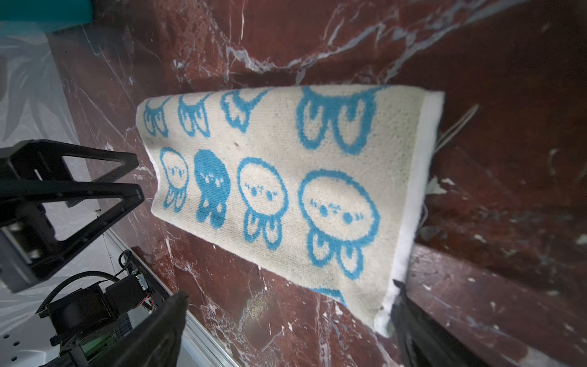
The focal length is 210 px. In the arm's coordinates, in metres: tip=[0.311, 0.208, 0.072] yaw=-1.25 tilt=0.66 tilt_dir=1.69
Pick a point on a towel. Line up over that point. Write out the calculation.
Towel: pixel (292, 171)
Where the gripper would land: (327, 251)
Error right in the picture ≈ -0.025 m
Error up in the picture ≈ 0.044 m
Picture right, in the arm's axes = (cos(yaw), sin(yaw)) = (cos(-1.25), sin(-1.25)) = (0.315, -0.949)
Picture up, in the arm's axes = (-sin(yaw), cos(yaw)) = (0.949, 0.315)
Move = error right × picture right + error up × picture up = -0.025 × (0.315, -0.949) + 0.044 × (0.949, 0.315) = (0.034, 0.038) m
Target = tip + move = (0.311, 0.208) + (0.034, 0.038) = (0.345, 0.246) m
Distance to move = √(0.034² + 0.038²) = 0.051 m
Lined up already (within 0.02 m)? 0.051 ≥ 0.02, so no
